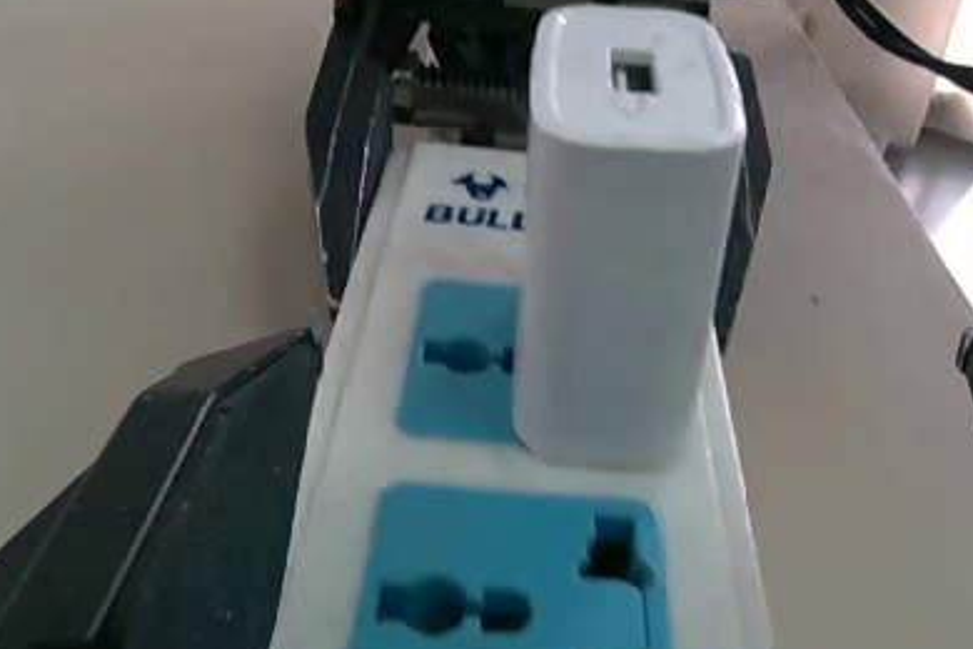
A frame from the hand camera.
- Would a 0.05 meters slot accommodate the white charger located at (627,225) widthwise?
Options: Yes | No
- Yes
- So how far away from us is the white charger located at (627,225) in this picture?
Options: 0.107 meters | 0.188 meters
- 0.107 meters
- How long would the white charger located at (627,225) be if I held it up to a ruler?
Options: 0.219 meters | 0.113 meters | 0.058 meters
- 0.058 meters
